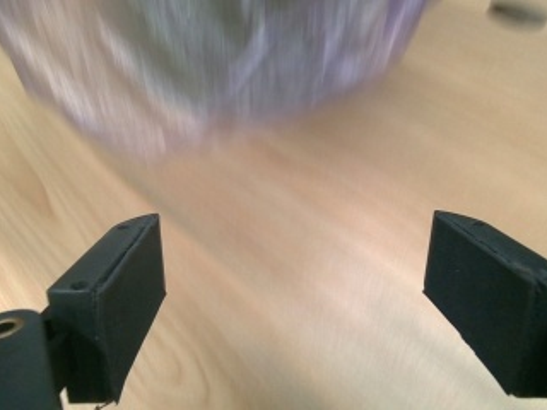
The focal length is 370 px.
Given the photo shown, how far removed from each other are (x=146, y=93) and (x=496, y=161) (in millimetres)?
205

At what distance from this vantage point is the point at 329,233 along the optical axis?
17.1 centimetres

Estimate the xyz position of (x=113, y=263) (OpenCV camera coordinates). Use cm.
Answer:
(-3.2, 1.2, 7.2)

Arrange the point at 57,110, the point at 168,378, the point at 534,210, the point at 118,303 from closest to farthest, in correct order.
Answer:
the point at 118,303 < the point at 168,378 < the point at 534,210 < the point at 57,110

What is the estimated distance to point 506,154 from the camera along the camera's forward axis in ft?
0.688

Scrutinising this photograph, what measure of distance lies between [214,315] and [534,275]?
10.8 cm

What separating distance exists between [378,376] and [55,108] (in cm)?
21.5

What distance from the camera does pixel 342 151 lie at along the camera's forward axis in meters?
0.203

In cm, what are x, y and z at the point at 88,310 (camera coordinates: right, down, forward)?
(-3.2, 1.8, 6.3)

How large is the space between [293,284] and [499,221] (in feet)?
0.352

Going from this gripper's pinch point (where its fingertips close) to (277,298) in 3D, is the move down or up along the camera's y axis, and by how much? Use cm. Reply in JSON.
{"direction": "down", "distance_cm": 3.1}

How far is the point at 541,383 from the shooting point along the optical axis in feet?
0.226

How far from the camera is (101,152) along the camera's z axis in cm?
19.1

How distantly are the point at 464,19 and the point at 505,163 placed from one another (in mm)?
159

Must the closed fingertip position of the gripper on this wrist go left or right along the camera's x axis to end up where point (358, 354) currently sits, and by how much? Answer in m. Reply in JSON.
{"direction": "right", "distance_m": 0.026}

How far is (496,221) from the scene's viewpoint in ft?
0.594

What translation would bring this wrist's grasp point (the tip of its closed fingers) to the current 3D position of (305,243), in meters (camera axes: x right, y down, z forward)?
(0.009, 0.011, 0.054)

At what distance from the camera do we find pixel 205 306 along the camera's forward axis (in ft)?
0.480

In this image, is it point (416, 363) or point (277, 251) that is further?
point (277, 251)

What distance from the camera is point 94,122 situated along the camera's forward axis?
8.08 inches

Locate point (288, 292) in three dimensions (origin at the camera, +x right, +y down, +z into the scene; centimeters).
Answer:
(0.6, 3.6, 15.2)

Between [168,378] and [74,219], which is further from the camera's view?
[74,219]

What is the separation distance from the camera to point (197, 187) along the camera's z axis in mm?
182

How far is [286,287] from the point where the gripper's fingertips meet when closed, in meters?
0.049

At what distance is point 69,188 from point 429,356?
0.571ft

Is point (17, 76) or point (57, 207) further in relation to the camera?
point (17, 76)

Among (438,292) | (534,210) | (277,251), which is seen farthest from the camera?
(534,210)
